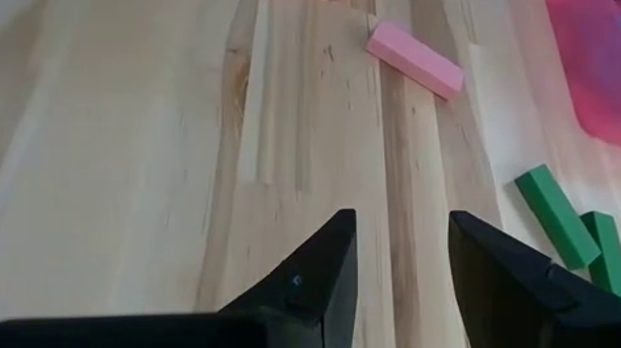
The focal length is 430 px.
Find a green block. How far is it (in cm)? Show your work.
Location: (546, 200)
Opposite edges: (529, 170), (587, 264)
Apparent size = sqrt((587 - 529)^2 + (264 - 170)^2) = 110 px
Physical size ≈ 7.3 cm
Depth = focal length * physical size / apparent size = 430 * 7.3 / 110 = 28.5 cm
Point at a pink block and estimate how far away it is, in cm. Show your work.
Location: (397, 49)
Opposite edges: (374, 33), (459, 89)
Apparent size = sqrt((459 - 374)^2 + (89 - 33)^2) = 102 px
Physical size ≈ 7.3 cm
Depth = focal length * physical size / apparent size = 430 * 7.3 / 102 = 30.8 cm
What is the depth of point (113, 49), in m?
0.220
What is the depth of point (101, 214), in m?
0.184
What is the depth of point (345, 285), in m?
0.078
